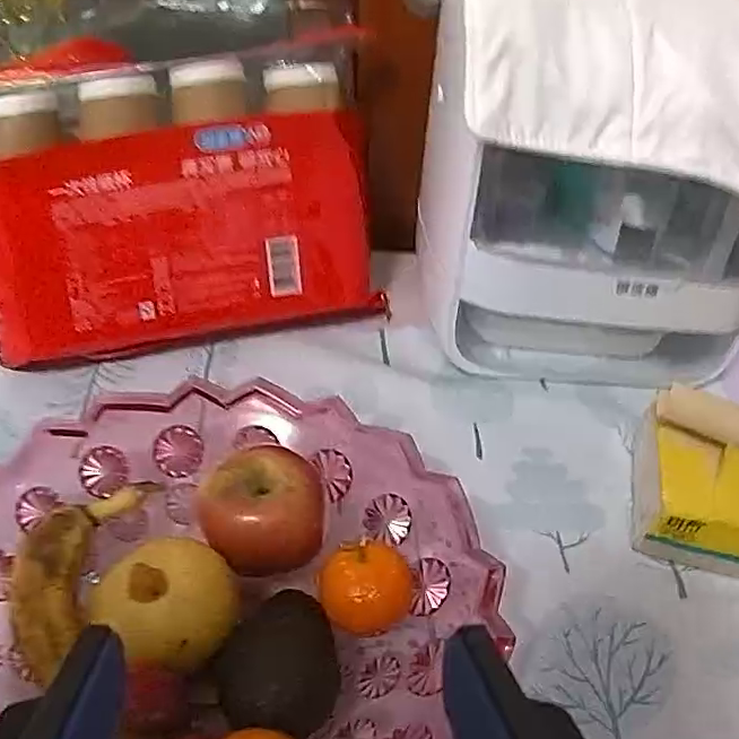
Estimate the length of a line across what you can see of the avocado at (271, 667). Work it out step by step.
Real size ≈ 5.2 cm
Edges: (217, 678), (335, 656)
Size in the image = sqrt((335 - 217)^2 + (678 - 656)^2) = 120 px
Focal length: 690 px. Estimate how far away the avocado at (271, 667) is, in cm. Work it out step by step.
Depth = focal length * real size / size in the image = 690 * 5.2 / 120 = 29.9 cm
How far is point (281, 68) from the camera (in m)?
0.435
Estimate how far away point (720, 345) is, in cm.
44.5
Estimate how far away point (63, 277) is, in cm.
44.6
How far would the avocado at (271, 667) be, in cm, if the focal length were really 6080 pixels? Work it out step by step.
Depth = focal length * real size / size in the image = 6080 * 5.2 / 120 = 263.5 cm
